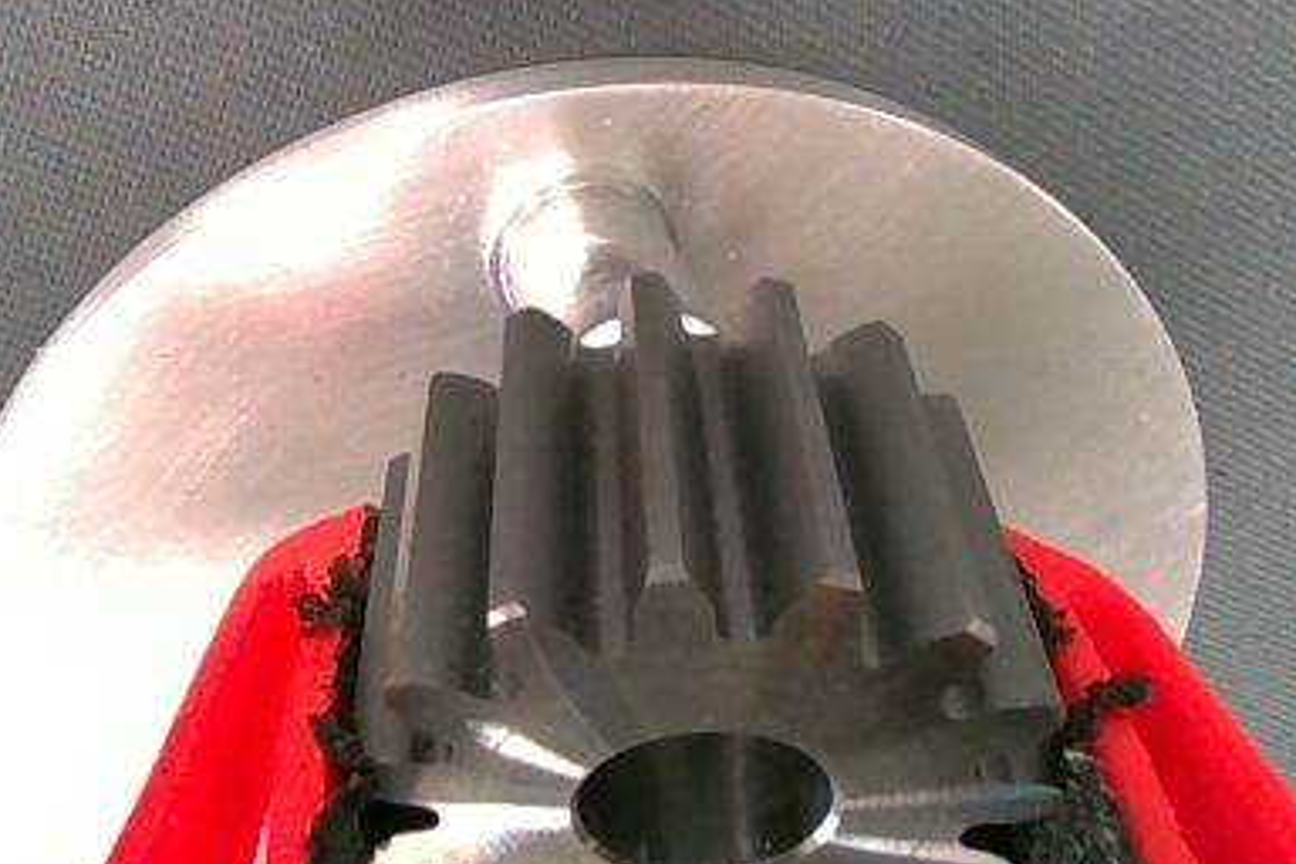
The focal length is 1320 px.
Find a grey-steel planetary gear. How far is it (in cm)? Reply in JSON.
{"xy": [707, 683], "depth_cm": 7.1}
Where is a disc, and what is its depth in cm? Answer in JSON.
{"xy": [227, 396], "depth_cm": 11.5}
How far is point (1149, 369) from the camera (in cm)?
12.8
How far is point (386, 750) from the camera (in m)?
0.074
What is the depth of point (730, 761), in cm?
8.0
